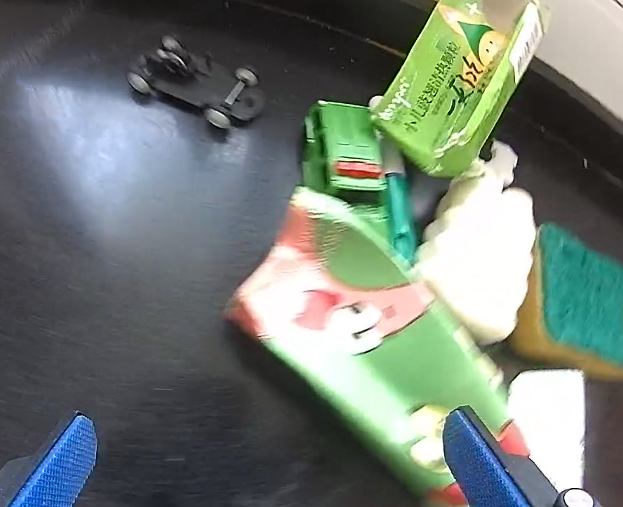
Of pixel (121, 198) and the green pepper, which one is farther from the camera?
I can't find the green pepper in this picture.
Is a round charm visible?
nope
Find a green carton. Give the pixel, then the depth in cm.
(464, 82), 18 cm
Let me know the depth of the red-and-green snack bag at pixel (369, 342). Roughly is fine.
about 15 cm
